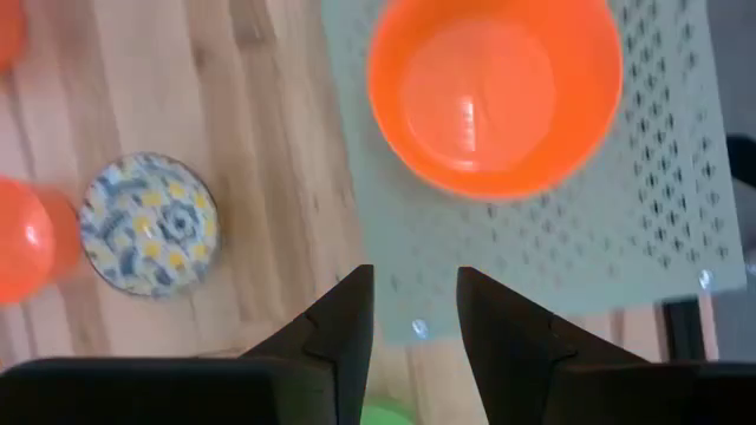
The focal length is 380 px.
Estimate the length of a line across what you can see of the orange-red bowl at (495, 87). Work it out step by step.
Actual span ≈ 12.0 cm
Edges: (370, 100), (619, 100)
Span in pixels = 619 − 370 = 249 px
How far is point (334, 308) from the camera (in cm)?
7.7
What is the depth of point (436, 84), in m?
0.221
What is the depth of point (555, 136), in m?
0.209
